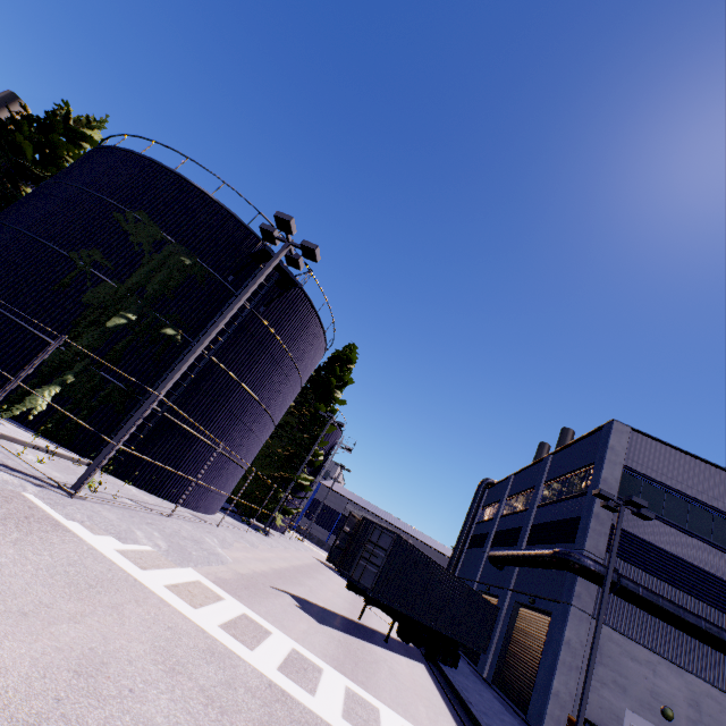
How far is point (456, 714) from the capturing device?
1119cm

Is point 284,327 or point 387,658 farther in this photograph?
point 284,327

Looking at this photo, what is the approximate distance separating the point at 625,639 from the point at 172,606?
1947cm

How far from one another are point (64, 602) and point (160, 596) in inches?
90.2

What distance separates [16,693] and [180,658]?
2.50 m

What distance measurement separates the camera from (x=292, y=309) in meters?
19.9

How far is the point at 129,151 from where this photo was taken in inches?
693

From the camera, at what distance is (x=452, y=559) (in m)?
37.8

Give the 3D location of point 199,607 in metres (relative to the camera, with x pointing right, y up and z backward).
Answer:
(-3.37, -5.02, -7.46)

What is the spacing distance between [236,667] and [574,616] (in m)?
16.8

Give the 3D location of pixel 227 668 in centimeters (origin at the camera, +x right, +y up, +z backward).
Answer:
(-217, -489, -580)

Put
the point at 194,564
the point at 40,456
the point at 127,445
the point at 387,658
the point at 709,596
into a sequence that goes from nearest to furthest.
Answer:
1. the point at 194,564
2. the point at 40,456
3. the point at 387,658
4. the point at 127,445
5. the point at 709,596

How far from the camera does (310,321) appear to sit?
70.1 ft

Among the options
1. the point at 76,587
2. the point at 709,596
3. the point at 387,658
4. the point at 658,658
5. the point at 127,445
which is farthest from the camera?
the point at 709,596

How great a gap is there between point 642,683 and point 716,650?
330 centimetres

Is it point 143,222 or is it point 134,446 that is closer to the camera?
point 134,446

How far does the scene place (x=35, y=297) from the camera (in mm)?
13914

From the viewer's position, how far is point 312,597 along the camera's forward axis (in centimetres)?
1548

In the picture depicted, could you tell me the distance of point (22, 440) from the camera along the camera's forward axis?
35.3ft

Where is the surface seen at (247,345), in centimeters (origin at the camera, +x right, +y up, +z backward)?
(-572, 87, -1805)

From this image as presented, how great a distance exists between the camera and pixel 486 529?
35438mm

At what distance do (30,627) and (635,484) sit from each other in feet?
78.9

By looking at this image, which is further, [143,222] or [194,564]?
[143,222]
